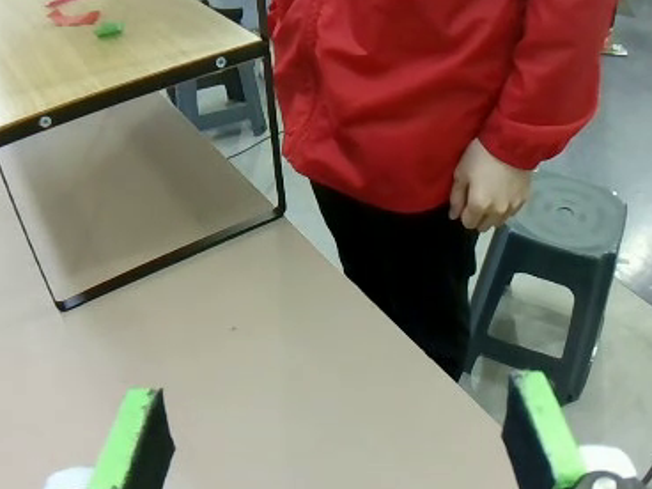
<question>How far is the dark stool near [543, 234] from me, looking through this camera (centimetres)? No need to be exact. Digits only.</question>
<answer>120</answer>
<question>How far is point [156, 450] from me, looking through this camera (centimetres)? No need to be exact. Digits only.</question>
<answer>13</answer>
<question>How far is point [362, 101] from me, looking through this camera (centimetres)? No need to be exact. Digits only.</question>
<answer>61</answer>
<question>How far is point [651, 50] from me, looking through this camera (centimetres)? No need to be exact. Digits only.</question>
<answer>285</answer>
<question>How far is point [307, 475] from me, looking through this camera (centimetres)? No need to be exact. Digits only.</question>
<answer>36</answer>
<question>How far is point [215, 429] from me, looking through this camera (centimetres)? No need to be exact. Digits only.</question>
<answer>39</answer>
